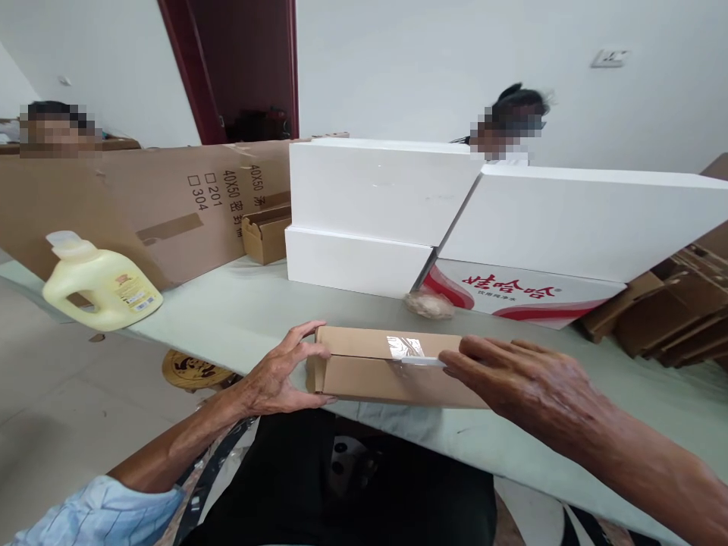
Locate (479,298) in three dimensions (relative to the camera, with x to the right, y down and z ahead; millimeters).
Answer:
(276, 82, 658)

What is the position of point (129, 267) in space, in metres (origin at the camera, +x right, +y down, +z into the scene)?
(-0.507, -0.018, 0.431)

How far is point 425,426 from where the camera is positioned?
42.5cm

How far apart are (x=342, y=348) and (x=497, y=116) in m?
1.204

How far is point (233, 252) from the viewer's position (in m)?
0.744

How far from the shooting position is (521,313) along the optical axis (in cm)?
67.7

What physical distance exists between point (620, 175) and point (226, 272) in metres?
0.876

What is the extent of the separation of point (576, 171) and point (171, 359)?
115.6 centimetres

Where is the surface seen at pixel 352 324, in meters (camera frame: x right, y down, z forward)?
(-0.031, 0.160, 0.571)

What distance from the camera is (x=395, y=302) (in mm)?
673

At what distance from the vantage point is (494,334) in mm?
636

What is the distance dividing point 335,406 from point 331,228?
47.2 centimetres

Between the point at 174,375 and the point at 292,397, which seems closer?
the point at 292,397

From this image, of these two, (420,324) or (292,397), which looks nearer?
(292,397)

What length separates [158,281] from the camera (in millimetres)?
539

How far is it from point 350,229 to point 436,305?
12.19 inches

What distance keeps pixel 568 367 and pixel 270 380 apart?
0.279m

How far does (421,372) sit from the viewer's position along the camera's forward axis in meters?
0.313

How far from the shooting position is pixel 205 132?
1699mm

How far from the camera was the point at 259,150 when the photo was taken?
0.631 metres
